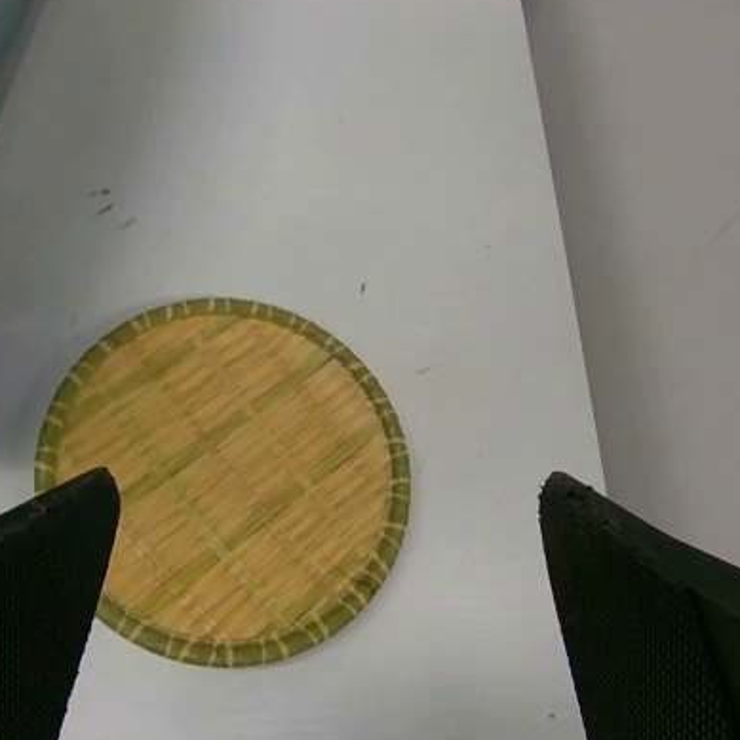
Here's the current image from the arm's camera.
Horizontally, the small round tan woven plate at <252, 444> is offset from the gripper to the left.
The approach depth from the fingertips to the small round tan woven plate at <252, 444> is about 5.4 in.
